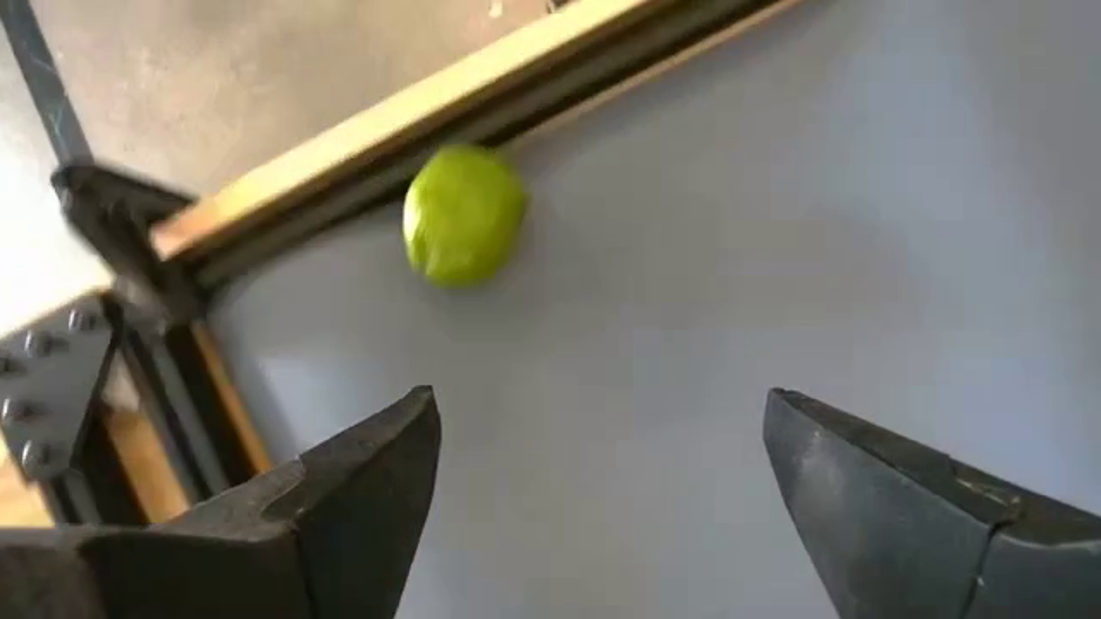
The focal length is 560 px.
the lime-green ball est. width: 44 mm
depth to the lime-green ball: 198 mm
